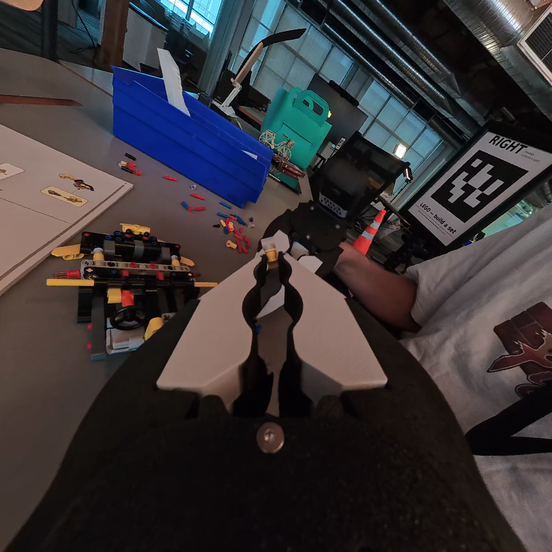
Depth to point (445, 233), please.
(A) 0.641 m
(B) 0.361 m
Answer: (A)
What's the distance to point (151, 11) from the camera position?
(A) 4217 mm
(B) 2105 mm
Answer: (A)
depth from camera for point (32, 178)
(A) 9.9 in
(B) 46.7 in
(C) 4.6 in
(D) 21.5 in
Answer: (A)
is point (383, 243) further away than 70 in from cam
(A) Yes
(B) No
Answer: (A)
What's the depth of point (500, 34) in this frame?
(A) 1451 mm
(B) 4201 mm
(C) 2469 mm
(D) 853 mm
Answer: (C)
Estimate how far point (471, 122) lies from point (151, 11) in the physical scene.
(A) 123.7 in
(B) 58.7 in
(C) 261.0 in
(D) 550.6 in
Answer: (C)
